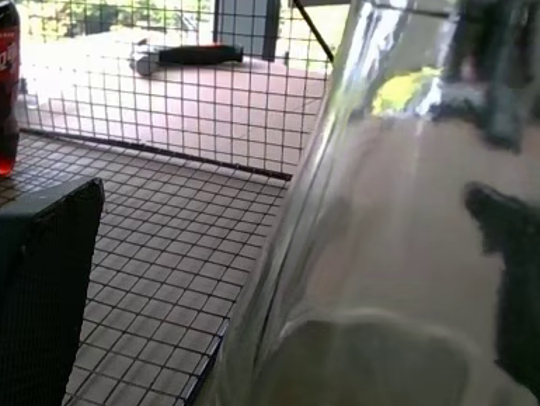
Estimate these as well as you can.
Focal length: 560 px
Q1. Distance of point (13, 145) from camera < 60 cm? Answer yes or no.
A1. yes

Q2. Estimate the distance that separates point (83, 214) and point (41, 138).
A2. 38.2 cm

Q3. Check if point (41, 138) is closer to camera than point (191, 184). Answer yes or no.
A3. no

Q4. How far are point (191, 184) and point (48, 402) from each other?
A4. 30.2 cm

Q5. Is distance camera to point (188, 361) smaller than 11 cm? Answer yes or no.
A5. no

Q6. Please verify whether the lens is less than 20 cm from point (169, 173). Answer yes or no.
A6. no

